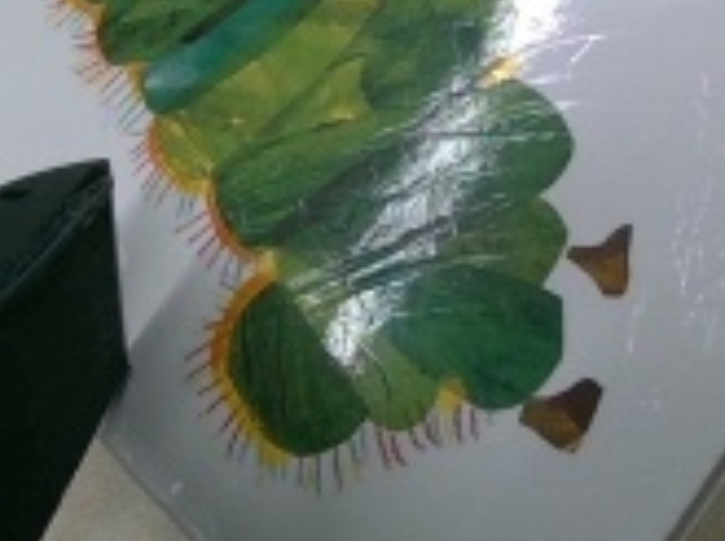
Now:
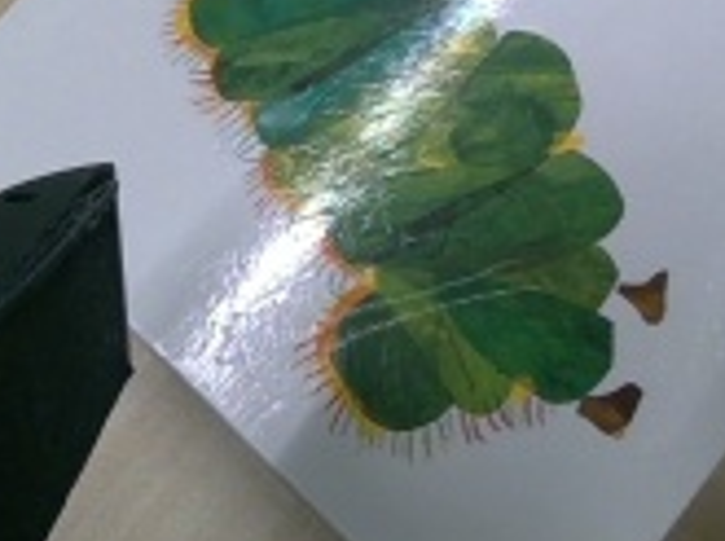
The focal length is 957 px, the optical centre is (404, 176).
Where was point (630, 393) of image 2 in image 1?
[587, 391]
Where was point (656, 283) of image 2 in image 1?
[617, 242]
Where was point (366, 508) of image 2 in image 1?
out of view
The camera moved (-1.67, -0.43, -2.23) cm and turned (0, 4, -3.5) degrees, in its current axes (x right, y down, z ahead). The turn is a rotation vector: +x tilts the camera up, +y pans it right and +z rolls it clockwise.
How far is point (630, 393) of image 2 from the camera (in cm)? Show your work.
Match in image 1: (587, 391)
Lens distortion: small
Without the rotation = (587, 391) rotated by (0, -4, 3.5) degrees = (505, 397)
Parallax in x = 505 − 630 = -125 px
Pixels from centre = 505 − 404 = 101 px
Depth = (focal length × move right − pixels from centre × move ahead) ÷ parallax = (957 × (-1.67) − 101 × (-2.23)) ÷ (-125) = (-1598.19 − (-225.23)) ÷ (-125) = -1372.96 ÷ (-125) = 11.0 cm
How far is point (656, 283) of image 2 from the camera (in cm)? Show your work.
Match in image 1: (617, 242)
Lens distortion: small
Without the rotation = (617, 242) rotated by (0, -4, 3.5) degrees = (544, 252)
Parallax in x = 544 − 656 = -112 px
Pixels from centre = 544 − 404 = 140 px
Depth = (focal length × move right − pixels from centre × move ahead) ÷ parallax = (957 × (-1.67) − 140 × (-2.23)) ÷ (-112) = (-1598.19 − (-312.2)) ÷ (-112) = -1285.99 ÷ (-112) = 11.5 cm
